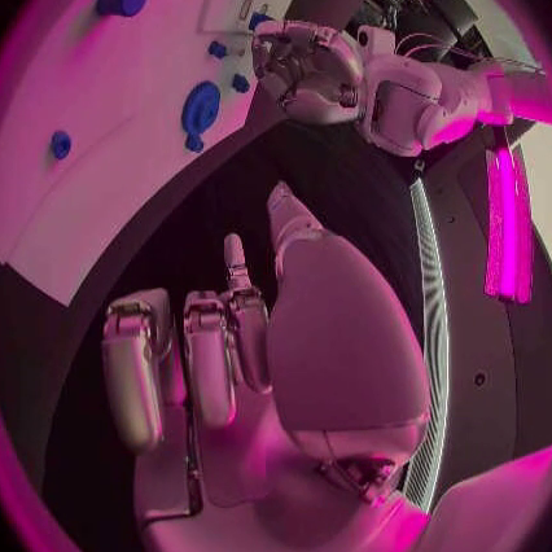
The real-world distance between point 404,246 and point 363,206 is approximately 625 mm.
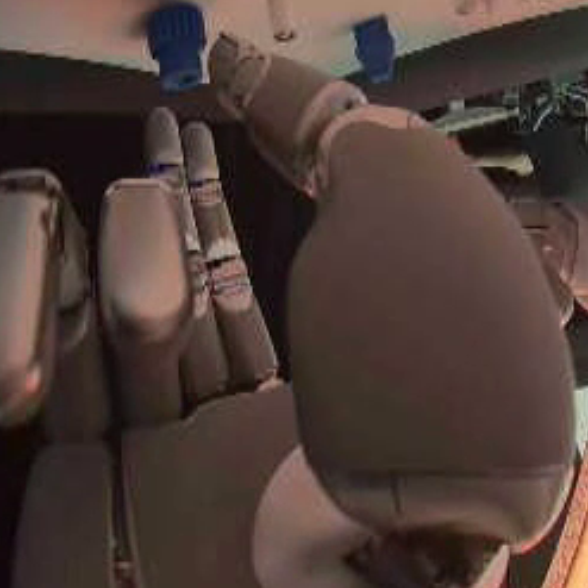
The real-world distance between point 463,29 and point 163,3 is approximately 177 mm.
